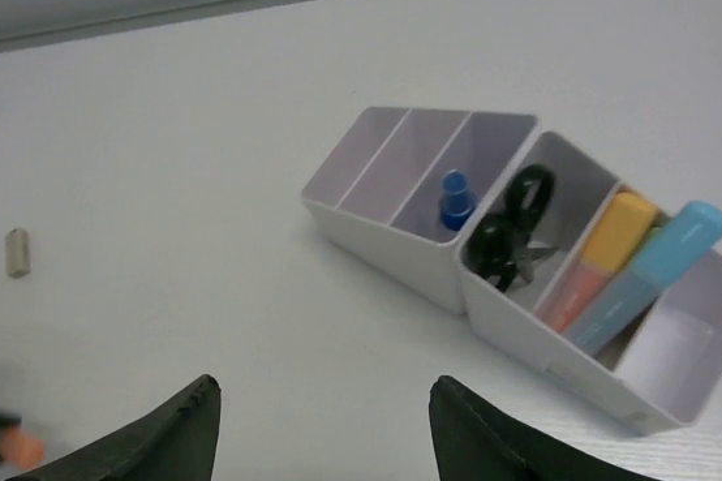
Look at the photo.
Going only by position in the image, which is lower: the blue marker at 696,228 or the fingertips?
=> the fingertips
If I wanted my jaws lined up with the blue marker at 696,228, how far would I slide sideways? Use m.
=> 0.182 m to the right
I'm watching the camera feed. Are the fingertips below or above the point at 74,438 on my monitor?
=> above
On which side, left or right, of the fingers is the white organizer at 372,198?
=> right
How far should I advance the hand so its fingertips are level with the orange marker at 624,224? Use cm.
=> around 13.4 cm
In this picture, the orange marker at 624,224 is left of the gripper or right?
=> right
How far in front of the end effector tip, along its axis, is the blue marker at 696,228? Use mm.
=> around 111 mm
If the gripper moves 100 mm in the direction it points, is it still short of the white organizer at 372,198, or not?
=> yes
